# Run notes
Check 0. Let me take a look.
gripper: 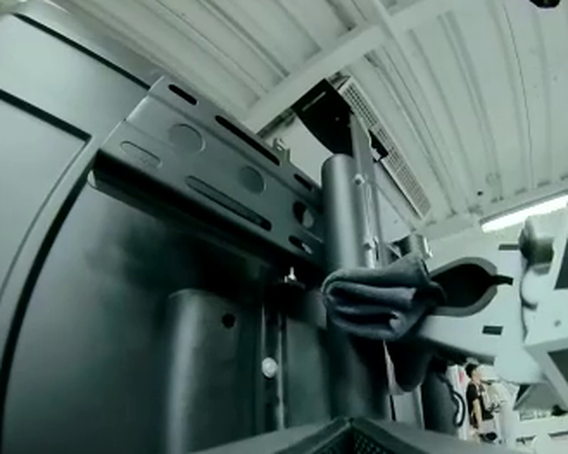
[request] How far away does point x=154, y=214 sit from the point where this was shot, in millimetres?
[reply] 192
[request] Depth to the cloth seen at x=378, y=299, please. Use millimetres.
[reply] 147
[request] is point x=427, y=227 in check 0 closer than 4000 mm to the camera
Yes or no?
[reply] Yes
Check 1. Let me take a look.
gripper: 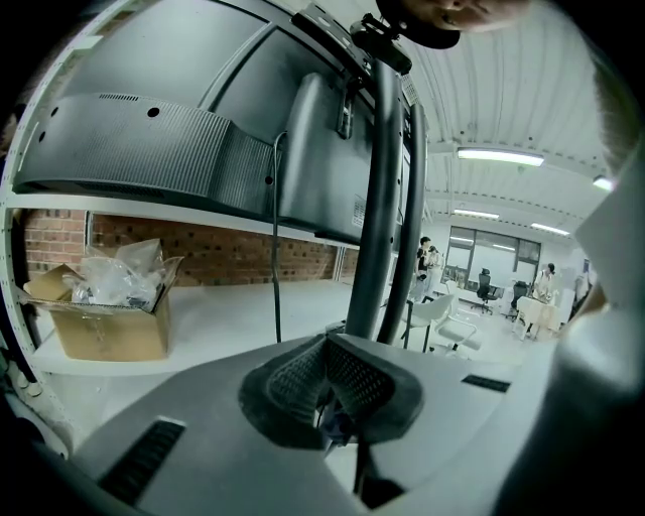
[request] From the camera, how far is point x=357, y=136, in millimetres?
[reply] 264
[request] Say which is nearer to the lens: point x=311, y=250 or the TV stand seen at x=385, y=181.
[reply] TV stand seen at x=385, y=181
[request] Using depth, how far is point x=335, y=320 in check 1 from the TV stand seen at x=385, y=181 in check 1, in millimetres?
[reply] 783
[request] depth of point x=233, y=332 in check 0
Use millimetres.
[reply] 221
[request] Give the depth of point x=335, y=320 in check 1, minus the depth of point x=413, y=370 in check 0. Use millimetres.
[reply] 662
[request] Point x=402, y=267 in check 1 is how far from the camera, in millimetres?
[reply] 371
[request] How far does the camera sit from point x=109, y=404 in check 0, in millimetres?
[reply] 153
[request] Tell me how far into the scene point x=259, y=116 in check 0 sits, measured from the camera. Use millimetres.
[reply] 1615
